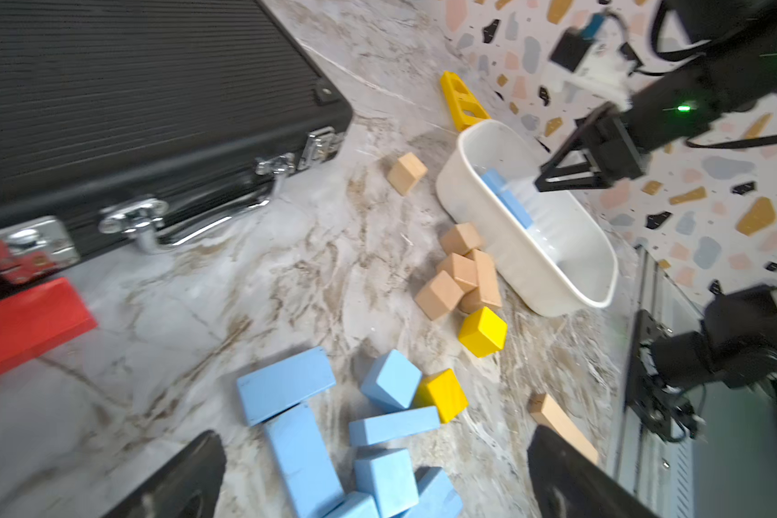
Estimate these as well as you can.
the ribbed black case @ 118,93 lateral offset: Left by 0.15 meters.
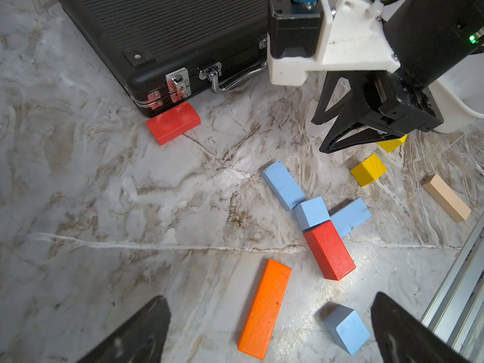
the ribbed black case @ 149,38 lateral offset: Left by 0.14 meters.
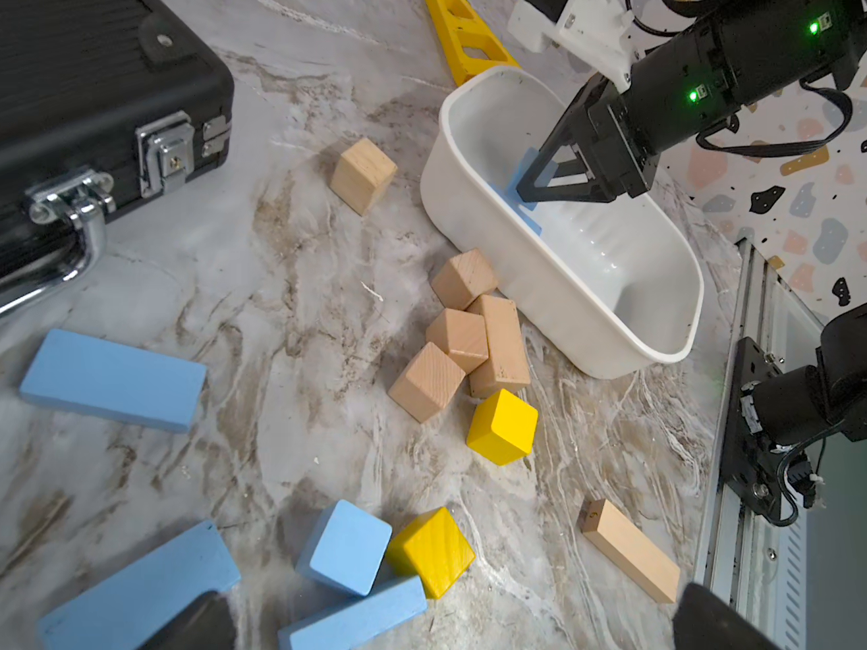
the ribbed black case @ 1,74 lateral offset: Left by 0.17 meters.
